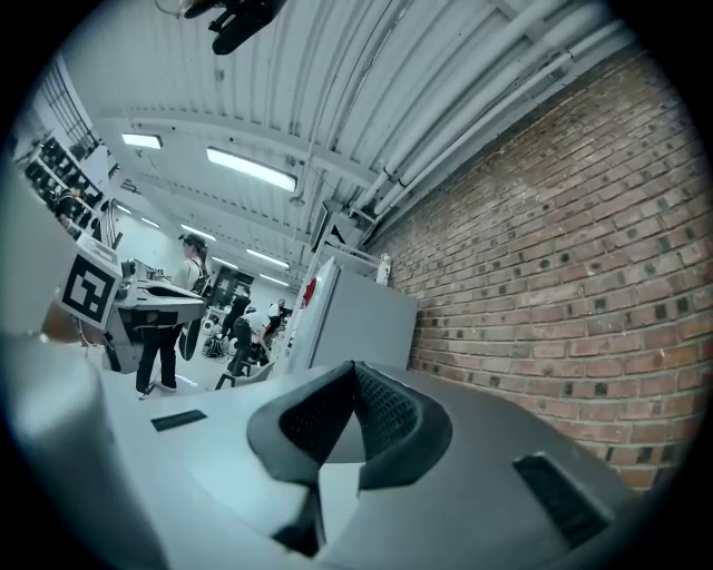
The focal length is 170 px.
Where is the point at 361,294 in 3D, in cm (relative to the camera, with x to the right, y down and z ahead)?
(2.7, 6.2, 77.1)

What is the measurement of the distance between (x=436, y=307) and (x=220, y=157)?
2469mm

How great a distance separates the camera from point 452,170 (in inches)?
41.95

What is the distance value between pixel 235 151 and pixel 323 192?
1330mm

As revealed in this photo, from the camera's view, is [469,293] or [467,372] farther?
[469,293]

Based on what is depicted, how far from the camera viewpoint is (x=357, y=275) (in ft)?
2.565

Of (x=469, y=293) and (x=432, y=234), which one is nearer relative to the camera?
(x=469, y=293)

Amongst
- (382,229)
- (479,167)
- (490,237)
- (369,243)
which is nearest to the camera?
(490,237)

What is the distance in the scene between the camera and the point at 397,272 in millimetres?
1366

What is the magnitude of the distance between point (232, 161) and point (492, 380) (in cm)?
260.4

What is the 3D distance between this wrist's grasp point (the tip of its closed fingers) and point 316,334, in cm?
58.7

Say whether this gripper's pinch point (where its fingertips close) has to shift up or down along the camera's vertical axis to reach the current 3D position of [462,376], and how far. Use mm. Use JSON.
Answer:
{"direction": "down", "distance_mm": 337}

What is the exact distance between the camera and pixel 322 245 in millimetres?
1321

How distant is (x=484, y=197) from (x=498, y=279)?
50.1 cm

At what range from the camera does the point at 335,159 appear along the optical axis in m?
1.484

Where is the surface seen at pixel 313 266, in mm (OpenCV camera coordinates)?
(-320, -111, 1248)

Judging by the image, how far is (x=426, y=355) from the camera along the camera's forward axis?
785 millimetres

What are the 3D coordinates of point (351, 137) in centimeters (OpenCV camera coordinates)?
(-4.1, -139.8, 133.6)

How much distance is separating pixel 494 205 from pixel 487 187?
0.154 m

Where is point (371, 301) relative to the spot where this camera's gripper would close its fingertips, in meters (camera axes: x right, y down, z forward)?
(0.082, 0.042, 0.678)

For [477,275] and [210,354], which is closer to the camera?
[477,275]

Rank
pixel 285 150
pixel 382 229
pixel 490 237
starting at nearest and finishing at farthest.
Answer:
pixel 490 237
pixel 285 150
pixel 382 229

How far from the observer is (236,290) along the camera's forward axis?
3.893m

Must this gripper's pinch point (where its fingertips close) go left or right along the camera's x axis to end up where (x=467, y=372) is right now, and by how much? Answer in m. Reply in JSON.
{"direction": "right", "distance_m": 0.455}

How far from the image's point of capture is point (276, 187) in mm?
2157

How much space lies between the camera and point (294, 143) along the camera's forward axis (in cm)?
134.8

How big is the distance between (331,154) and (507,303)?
6.201 ft
